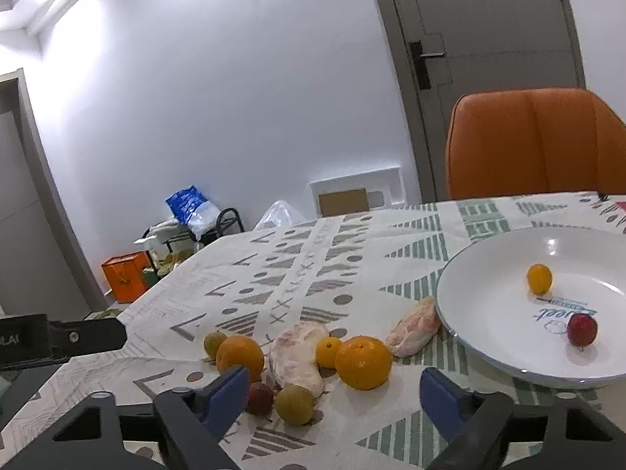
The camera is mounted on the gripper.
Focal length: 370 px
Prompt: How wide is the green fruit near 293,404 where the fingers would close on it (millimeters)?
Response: 28 mm.

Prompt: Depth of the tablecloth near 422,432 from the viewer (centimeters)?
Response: 20.9 cm.

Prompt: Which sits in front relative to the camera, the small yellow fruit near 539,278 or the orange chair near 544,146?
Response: The small yellow fruit.

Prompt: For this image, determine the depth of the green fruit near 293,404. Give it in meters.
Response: 0.238 m.

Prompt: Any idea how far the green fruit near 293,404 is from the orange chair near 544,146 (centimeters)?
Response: 76.5 cm.

